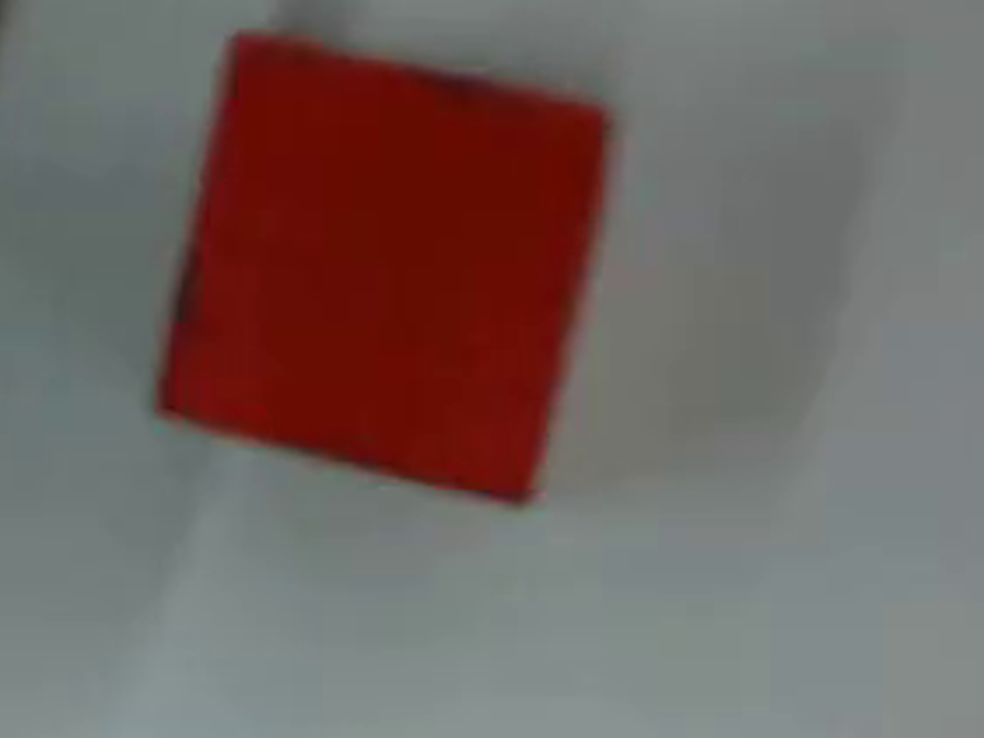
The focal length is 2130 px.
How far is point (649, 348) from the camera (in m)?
0.302
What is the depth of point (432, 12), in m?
0.306
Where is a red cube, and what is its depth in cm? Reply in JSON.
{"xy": [386, 264], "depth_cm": 26.0}
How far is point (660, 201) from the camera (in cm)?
30.1
